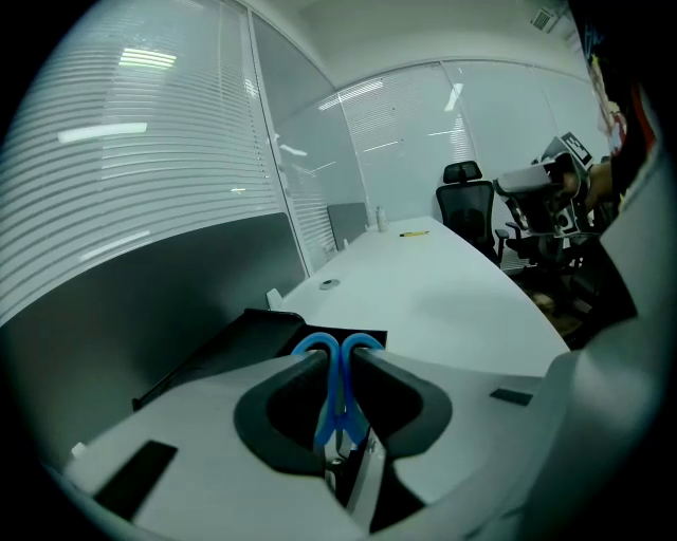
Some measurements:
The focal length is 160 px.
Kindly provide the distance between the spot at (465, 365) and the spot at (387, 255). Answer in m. approx. 0.487 m
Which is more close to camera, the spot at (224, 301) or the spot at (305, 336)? the spot at (305, 336)
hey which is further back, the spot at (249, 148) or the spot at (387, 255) the spot at (387, 255)
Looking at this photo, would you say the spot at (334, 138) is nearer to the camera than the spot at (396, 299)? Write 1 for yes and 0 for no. 0
